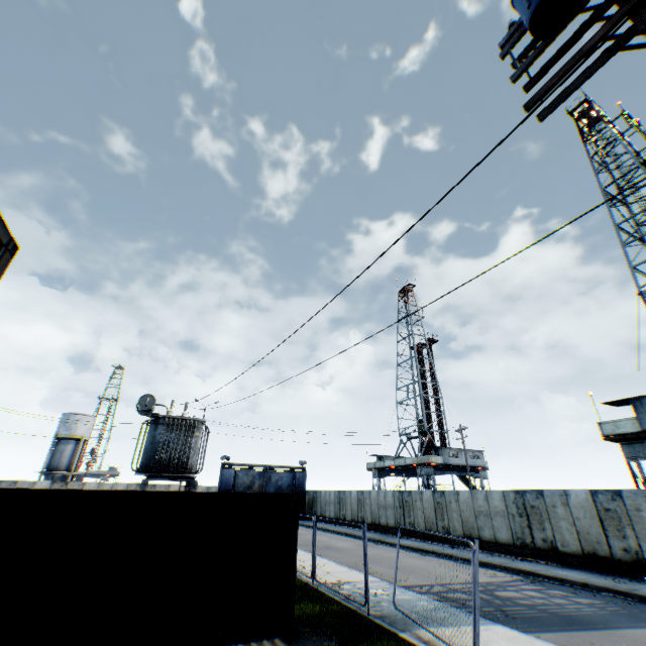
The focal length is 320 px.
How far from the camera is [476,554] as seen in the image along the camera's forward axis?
7.11 meters

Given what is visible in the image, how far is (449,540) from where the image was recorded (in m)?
22.5

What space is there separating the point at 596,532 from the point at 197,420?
67.7 ft

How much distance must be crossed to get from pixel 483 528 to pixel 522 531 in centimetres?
263

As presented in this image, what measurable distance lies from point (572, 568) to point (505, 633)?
11.4 metres

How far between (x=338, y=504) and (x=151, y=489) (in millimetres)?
19594

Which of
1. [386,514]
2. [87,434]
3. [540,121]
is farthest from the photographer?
[87,434]

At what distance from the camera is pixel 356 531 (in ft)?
96.5

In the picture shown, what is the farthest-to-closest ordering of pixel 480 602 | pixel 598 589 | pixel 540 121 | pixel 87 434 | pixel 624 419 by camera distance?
pixel 87 434 → pixel 624 419 → pixel 598 589 → pixel 480 602 → pixel 540 121

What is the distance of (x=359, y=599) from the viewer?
10.5 metres

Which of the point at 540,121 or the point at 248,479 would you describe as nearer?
the point at 540,121

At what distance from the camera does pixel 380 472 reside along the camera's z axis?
45.0 metres

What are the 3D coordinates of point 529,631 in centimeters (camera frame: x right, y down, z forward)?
(561, 838, 877)

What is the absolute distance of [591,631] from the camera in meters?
8.85

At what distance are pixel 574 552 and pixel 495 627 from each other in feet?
38.3

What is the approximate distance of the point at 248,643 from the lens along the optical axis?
7285mm

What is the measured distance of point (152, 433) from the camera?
16.5 metres

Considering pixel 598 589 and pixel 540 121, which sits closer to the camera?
pixel 540 121

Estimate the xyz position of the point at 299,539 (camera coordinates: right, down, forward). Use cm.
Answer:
(-185, 1689, 2520)

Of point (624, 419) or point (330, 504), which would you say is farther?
point (330, 504)

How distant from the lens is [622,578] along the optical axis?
13.8 meters

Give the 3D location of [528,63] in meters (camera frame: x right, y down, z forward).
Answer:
(2.65, -3.35, 4.17)

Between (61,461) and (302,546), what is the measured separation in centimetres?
4029
